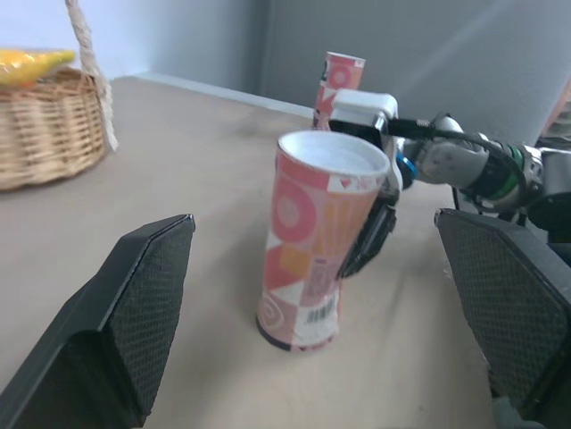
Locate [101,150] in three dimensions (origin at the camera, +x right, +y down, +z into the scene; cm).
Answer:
(-23.7, -8.3, 44.6)

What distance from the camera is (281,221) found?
214mm

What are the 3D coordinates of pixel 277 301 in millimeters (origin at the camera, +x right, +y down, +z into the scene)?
(-6, 59, 239)

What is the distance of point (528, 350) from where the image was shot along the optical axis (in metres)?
0.064

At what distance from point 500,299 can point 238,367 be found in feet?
0.683

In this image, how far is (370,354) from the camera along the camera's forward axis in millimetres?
269

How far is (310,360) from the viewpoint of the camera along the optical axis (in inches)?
10.11

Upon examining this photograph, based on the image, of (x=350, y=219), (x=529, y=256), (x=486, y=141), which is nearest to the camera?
(x=529, y=256)

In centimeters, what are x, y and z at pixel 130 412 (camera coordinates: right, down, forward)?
(-2.9, 3.7, 6.5)

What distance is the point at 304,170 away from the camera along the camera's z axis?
18.9 centimetres

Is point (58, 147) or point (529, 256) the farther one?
point (58, 147)

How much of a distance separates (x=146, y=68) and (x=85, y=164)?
1.893 ft

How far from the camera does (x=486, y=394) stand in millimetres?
251

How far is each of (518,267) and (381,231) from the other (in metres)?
0.187

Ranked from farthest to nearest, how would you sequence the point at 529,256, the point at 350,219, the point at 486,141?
the point at 486,141 → the point at 350,219 → the point at 529,256

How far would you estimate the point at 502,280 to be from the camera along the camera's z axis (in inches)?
2.83

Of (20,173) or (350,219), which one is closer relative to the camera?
(350,219)

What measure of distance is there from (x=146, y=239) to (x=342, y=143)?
0.574 feet

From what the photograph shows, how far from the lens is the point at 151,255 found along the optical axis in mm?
72

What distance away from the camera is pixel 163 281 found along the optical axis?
0.251 feet

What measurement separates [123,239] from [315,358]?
0.217 m

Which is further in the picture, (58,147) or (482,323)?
(58,147)
